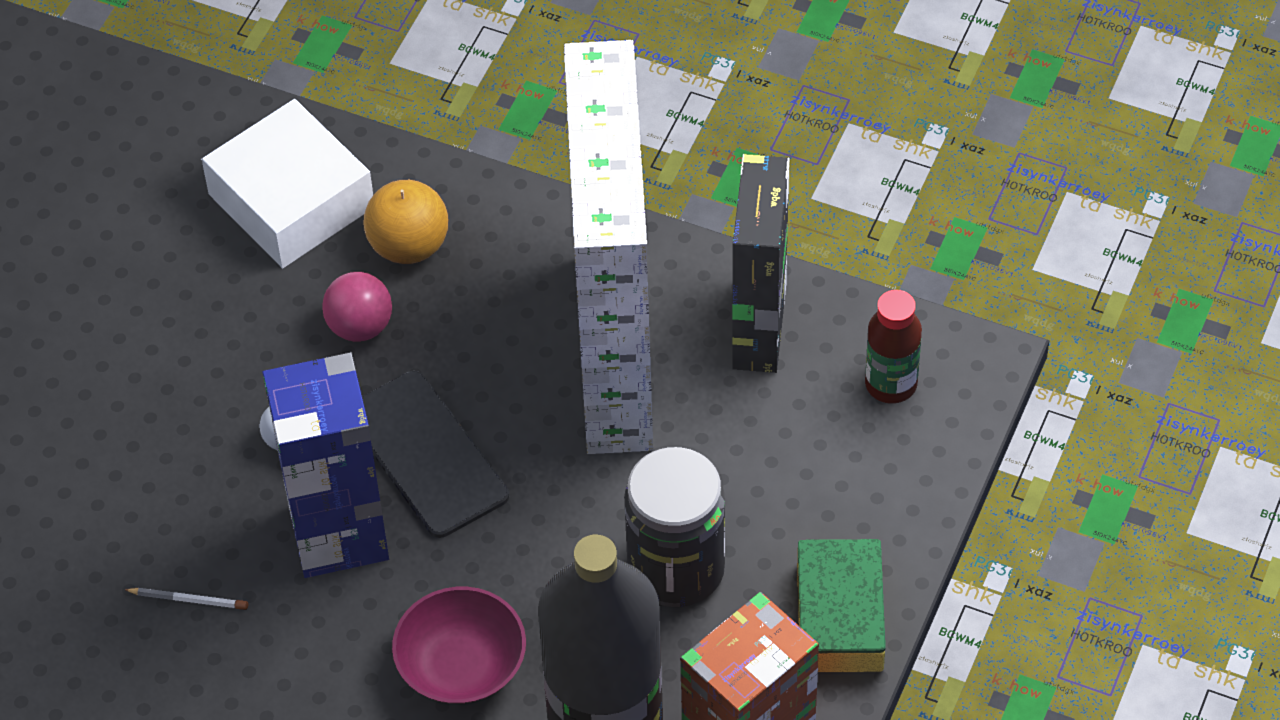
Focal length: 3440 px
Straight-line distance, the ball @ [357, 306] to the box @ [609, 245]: 0.34 metres.
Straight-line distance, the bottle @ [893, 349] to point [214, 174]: 0.61 metres.
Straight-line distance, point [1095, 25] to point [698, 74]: 0.47 metres.
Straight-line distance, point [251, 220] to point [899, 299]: 0.57 metres.
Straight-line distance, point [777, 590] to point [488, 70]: 1.38 metres.
